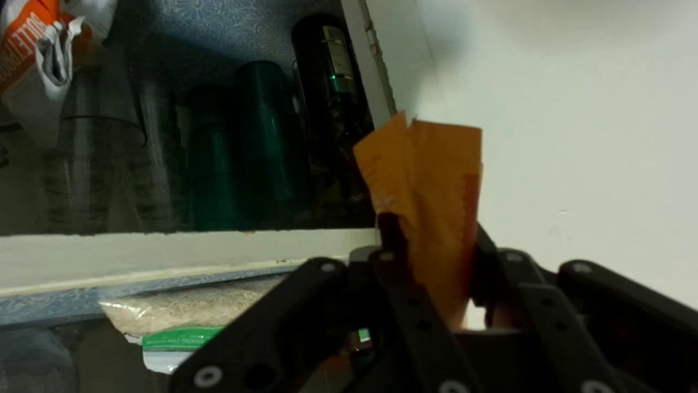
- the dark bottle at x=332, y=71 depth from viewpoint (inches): 17.8
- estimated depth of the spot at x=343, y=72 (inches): 17.8
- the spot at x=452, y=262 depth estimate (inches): 5.7
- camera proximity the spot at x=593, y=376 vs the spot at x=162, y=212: spot at x=593, y=376
